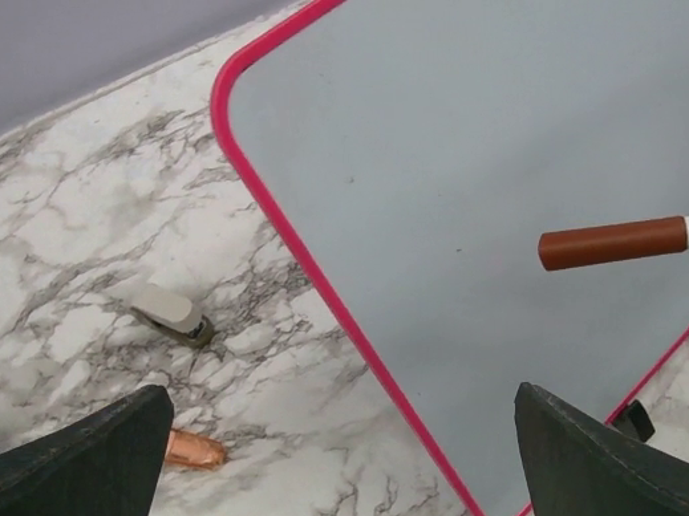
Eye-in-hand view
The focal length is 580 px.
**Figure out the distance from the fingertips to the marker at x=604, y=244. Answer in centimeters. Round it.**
About 9 centimeters.

